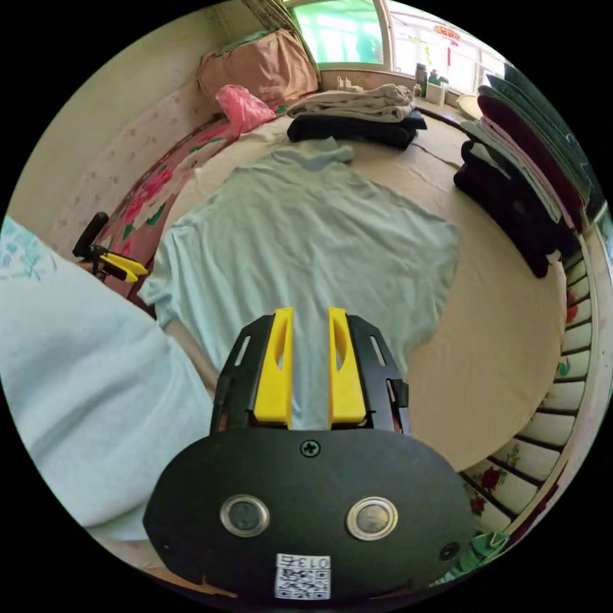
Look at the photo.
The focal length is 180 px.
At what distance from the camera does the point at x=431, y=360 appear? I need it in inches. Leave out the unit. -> 9.1
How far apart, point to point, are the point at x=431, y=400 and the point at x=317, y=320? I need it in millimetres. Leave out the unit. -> 226
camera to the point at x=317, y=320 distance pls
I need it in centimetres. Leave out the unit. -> 27.1
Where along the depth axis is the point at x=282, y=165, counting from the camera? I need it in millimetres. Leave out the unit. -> 386
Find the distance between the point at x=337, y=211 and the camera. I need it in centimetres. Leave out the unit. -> 31.4
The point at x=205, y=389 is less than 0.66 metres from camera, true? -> yep
